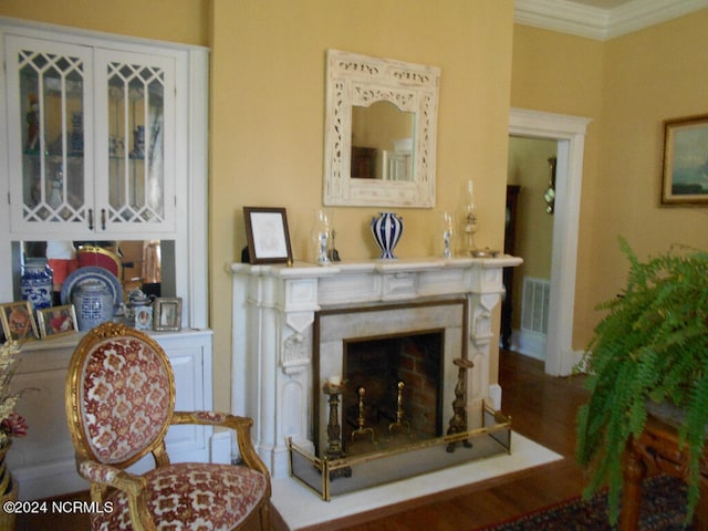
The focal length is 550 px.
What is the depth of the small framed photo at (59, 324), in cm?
273.0
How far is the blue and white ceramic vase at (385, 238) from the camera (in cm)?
319.7
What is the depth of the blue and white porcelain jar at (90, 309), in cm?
282.2
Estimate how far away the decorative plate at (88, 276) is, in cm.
287.5
